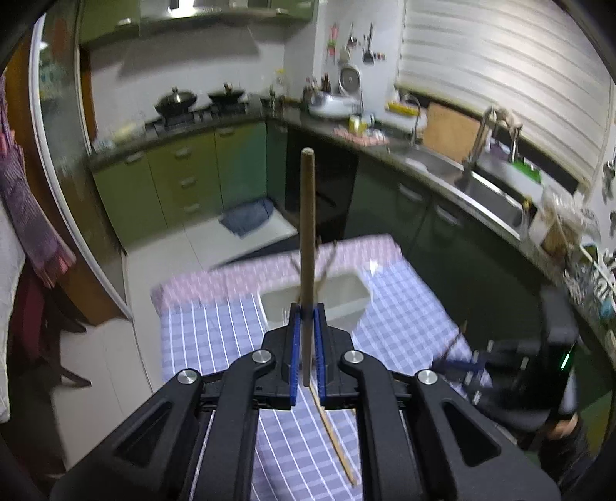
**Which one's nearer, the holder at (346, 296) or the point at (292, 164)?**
holder at (346, 296)

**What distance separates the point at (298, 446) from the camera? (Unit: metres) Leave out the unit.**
0.27

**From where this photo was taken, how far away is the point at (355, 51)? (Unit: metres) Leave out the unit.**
1.24

